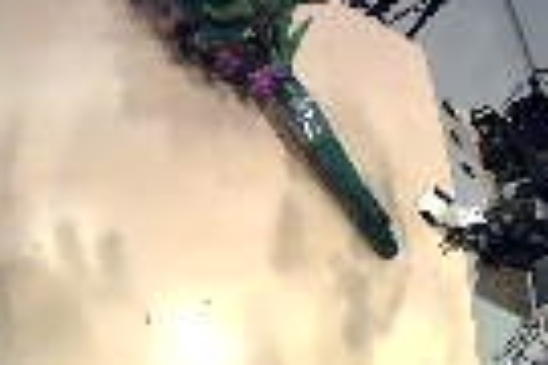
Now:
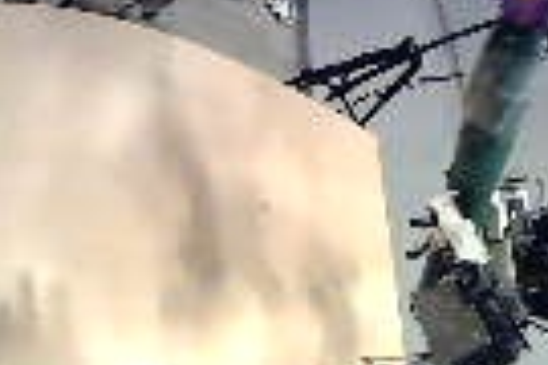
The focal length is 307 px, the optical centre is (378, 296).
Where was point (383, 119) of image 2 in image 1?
[428, 33]
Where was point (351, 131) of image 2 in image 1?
[392, 37]
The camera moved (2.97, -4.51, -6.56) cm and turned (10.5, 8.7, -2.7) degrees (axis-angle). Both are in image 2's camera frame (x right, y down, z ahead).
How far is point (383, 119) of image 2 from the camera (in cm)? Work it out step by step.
In image 1: (428, 33)
Lens distortion: too large to triangulate
Depth: about 124.5 cm
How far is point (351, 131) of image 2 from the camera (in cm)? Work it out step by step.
In image 1: (392, 37)
Lens distortion: too large to triangulate
Depth: about 66.1 cm
